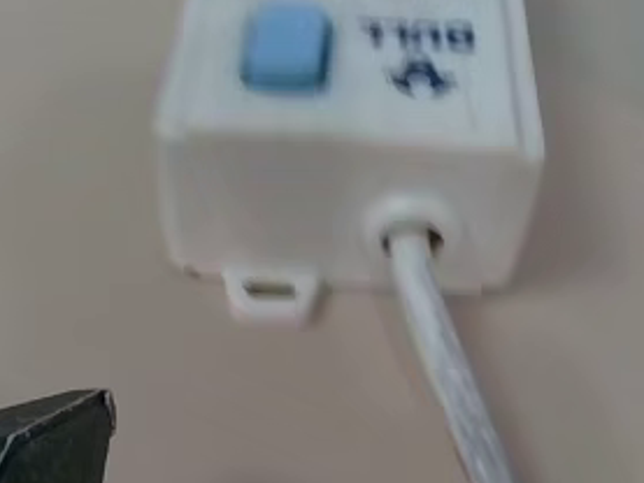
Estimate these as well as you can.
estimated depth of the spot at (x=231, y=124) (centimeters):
14.3
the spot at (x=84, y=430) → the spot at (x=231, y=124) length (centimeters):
6.3
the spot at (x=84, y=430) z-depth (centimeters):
9.4
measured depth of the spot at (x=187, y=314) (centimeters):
17.1
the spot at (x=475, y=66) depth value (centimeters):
15.6
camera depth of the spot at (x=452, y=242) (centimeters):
15.9
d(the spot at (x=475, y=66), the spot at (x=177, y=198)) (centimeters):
5.4
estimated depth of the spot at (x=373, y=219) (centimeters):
15.5
